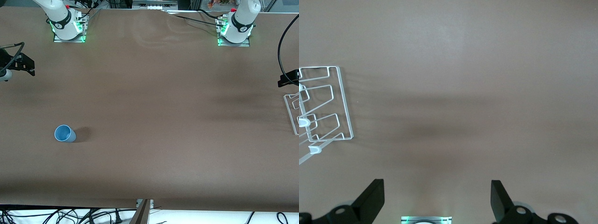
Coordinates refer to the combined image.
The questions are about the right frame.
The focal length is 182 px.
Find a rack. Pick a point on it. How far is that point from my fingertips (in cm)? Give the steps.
Where the fingertips would meet: pixel (438, 182), depth: about 16.4 cm
Rack: pixel (322, 112), depth: about 56.3 cm
Ahead = object depth - fingertip depth = 56.3 - 16.4 = 39.9 cm
Right of the fingertips: about -38.9 cm
Down from the fingertips: about -6.8 cm
Total distance = sqrt(ahead^2 + right^2 + down^2) = sqrt(39.9^2 + (-38.9)^2 + (-6.8)^2) = 56.1 cm
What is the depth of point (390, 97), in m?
0.561
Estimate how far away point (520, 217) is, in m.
0.097
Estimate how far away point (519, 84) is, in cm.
56.9
